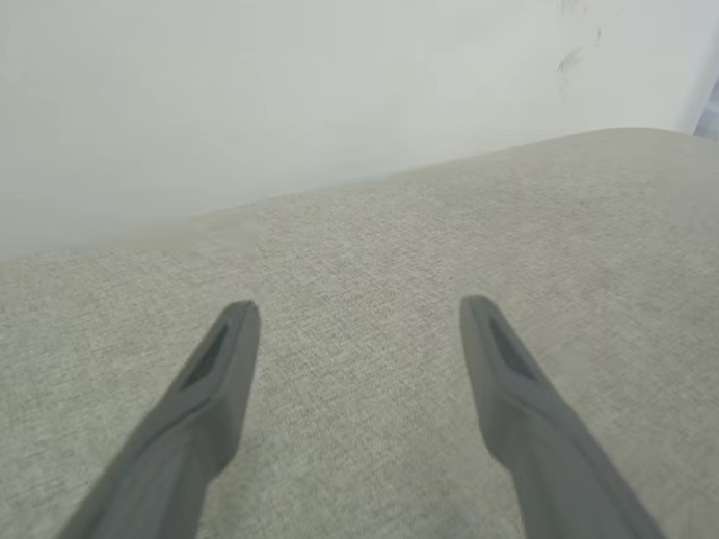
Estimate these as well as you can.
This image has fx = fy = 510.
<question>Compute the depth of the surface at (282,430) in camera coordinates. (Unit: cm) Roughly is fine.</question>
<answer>15</answer>
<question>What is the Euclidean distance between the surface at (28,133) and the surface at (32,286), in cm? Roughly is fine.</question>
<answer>19</answer>
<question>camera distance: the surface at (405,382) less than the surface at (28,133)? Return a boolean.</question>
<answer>True</answer>
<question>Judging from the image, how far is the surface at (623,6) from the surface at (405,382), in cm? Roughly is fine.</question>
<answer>70</answer>
